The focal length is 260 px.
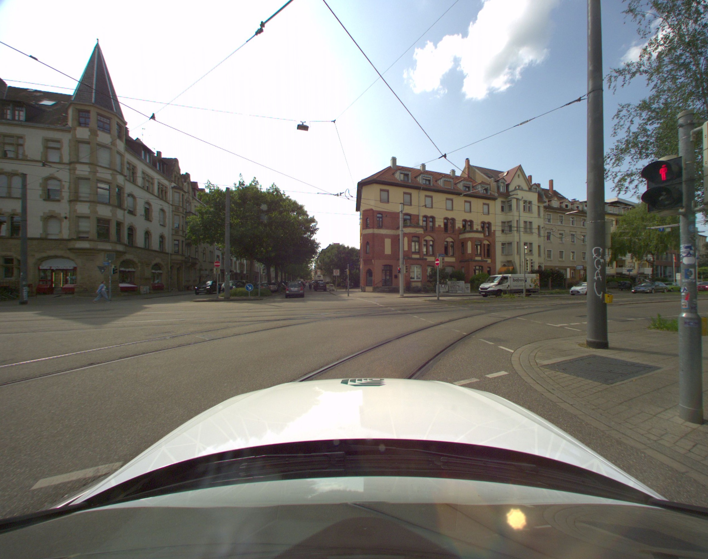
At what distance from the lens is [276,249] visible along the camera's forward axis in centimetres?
3985

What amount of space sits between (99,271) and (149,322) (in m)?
23.4

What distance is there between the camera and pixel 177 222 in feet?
128

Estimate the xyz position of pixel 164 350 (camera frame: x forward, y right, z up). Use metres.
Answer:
(5.80, -4.27, -1.57)

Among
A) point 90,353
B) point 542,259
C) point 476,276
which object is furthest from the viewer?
point 542,259

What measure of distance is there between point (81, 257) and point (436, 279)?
36.6m

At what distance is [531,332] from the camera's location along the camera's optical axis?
25.5 ft

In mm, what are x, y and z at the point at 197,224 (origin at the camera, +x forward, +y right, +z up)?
(25748, -15729, 5153)

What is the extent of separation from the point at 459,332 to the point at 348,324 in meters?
3.59

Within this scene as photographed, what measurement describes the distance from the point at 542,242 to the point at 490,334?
4774 cm

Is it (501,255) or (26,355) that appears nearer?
(26,355)

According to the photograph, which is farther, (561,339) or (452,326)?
(452,326)

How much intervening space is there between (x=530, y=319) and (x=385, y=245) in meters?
25.9

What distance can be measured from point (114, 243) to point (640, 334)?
3745 centimetres

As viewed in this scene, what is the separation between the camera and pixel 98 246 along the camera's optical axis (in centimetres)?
2538

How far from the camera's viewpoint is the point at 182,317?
1143cm

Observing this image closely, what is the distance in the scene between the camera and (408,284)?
34097 mm

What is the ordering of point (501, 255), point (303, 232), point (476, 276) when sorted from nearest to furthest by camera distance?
point (476, 276) < point (303, 232) < point (501, 255)

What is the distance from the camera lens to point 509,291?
82.6ft

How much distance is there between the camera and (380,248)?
34.9 m

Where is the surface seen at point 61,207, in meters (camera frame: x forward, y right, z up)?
(24.81, -27.90, 6.54)

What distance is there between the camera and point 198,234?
2531 cm

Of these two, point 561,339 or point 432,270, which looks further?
point 432,270
